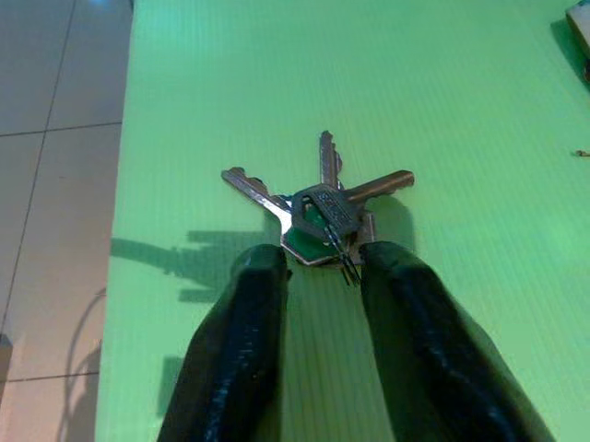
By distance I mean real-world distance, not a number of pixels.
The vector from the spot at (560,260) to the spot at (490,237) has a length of 0.8 inches.
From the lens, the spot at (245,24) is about 6.3 inches away.
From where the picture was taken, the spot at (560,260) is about 4.6 inches away.
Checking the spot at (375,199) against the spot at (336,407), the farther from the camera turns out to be the spot at (375,199).
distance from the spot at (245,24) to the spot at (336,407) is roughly 6.0 inches
